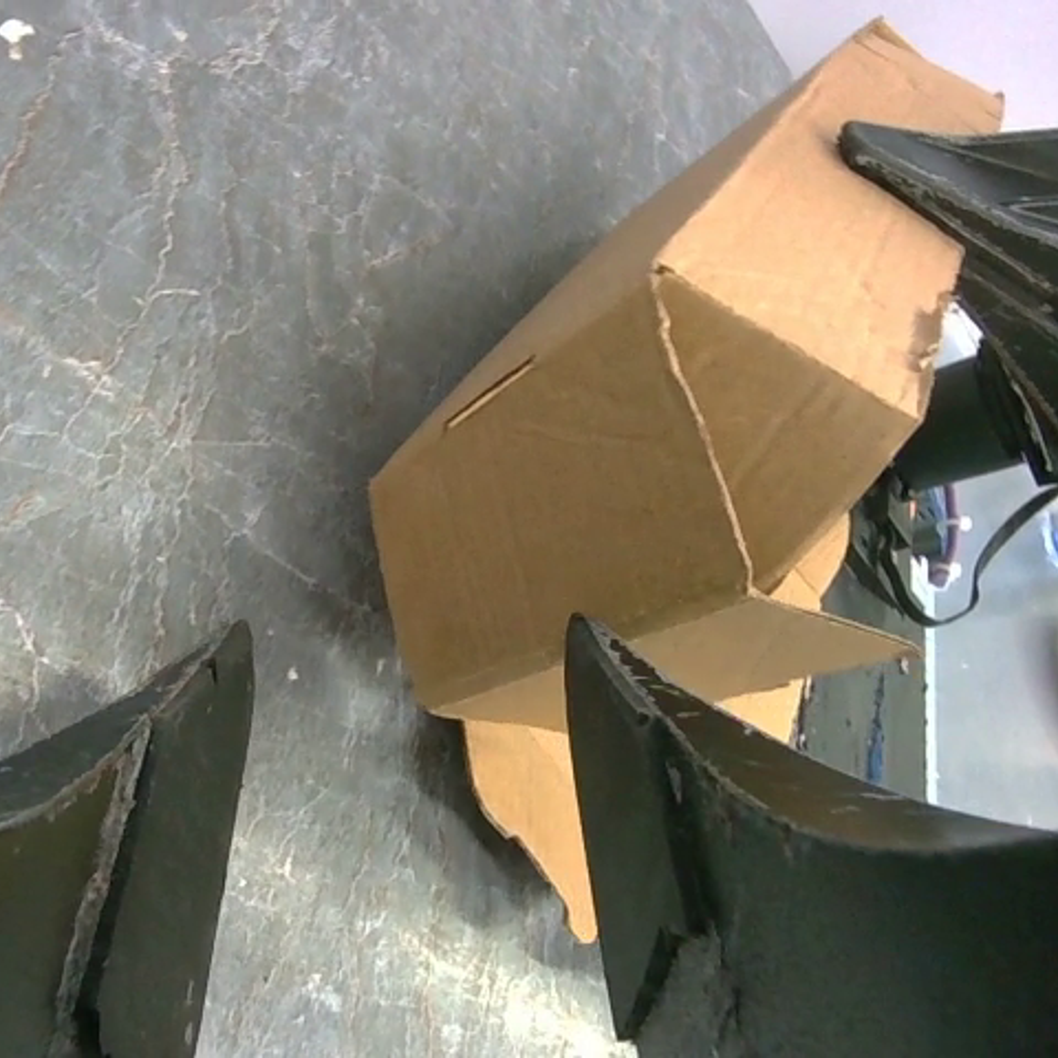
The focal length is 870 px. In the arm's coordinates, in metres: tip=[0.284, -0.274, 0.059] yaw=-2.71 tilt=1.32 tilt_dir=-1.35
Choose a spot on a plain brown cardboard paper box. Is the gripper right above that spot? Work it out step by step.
Plain brown cardboard paper box: pixel (638, 463)
Spot straight below the gripper: (253, 691)
Gap right in the image: about 0.021 m
Gap up in the image: about 0.028 m
Image right, in the arm's axes = (cos(yaw), sin(yaw)) = (cos(-2.71), sin(-2.71)) = (-0.908, -0.418)
Image up, in the arm's axes = (-sin(yaw), cos(yaw)) = (0.418, -0.908)
Move = gap right * image right + gap up * image up = 0.021 * (-0.908, -0.418) + 0.028 * (0.418, -0.908) = (-0.007, -0.034) m
Target = tip + move = (0.284, -0.274) + (-0.007, -0.034) = (0.277, -0.308) m
Length of the move = sqrt((-0.007)^2 + (-0.034)^2) = 0.035 m
Lined up (within 0.02 m)? 0.035 >= 0.02, so no
